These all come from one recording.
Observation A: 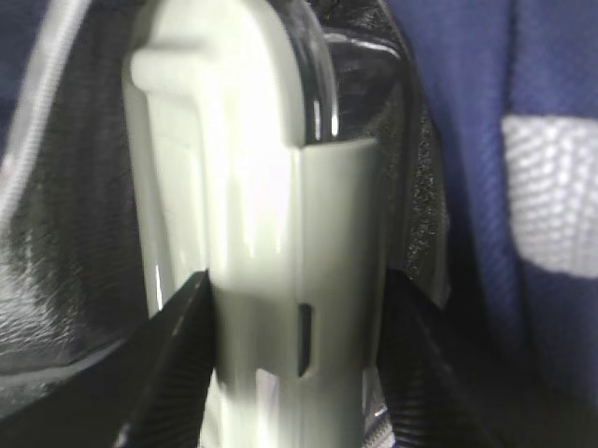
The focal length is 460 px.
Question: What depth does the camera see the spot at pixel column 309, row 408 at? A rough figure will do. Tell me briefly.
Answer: The depth is 10 cm.

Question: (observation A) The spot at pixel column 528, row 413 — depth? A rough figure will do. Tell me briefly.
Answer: Somewhere near 6 cm.

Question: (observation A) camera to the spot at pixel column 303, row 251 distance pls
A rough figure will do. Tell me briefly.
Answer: Close to 9 cm.

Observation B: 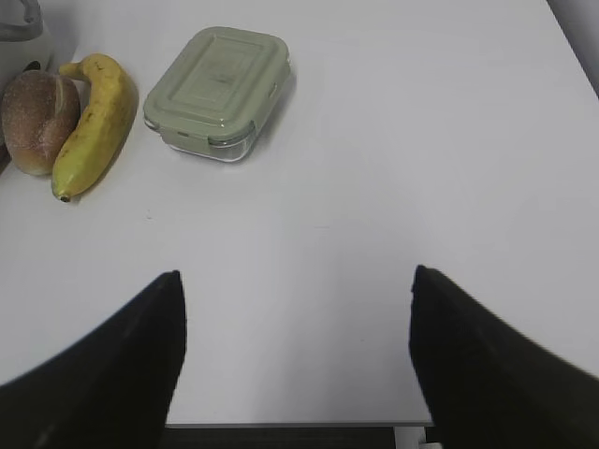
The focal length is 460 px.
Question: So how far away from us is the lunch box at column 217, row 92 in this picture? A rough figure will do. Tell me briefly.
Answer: Estimated at 40 cm.

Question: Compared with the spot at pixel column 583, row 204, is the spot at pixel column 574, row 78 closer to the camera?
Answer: No.

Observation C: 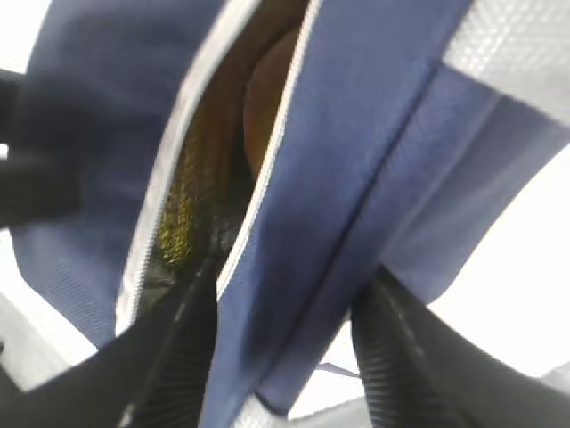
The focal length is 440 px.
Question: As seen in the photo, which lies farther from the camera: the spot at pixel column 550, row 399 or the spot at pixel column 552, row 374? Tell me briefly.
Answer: Probably the spot at pixel column 552, row 374.

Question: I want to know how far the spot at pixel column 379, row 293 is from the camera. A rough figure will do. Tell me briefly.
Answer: It's roughly 10 cm from the lens.

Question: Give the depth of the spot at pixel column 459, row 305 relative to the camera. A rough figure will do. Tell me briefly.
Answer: Estimated at 28 cm.

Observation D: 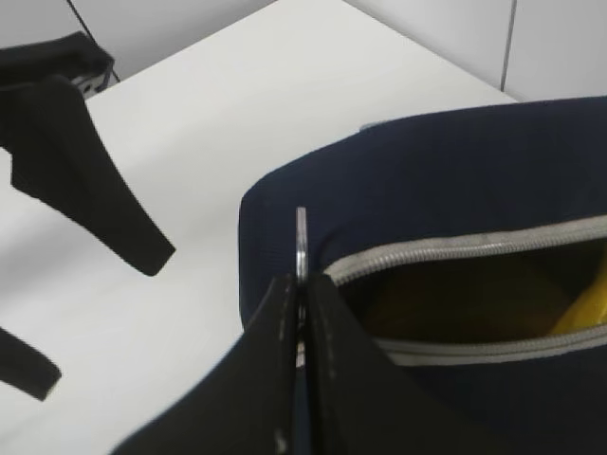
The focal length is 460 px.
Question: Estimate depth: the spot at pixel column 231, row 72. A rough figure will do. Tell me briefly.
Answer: Approximately 70 cm.

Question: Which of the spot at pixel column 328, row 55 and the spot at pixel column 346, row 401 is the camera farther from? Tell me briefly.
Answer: It's the spot at pixel column 328, row 55.

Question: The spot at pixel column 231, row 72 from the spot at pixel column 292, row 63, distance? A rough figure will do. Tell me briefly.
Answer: Looks like 10 cm.

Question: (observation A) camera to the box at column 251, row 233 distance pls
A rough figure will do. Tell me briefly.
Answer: The depth is 9 cm.

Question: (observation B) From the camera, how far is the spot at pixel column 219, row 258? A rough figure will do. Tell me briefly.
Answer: Roughly 38 cm.

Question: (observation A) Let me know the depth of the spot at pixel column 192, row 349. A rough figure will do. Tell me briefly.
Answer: Looks like 10 cm.

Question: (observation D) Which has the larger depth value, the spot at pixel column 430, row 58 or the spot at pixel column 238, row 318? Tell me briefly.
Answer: The spot at pixel column 430, row 58, I'd say.

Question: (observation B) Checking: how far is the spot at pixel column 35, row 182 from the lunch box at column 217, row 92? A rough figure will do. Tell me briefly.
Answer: 19 cm or so.

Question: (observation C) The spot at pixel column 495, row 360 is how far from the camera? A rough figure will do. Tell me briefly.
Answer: 7 cm, roughly.

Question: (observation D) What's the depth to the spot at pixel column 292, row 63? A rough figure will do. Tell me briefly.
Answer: The spot at pixel column 292, row 63 sits about 68 cm away.

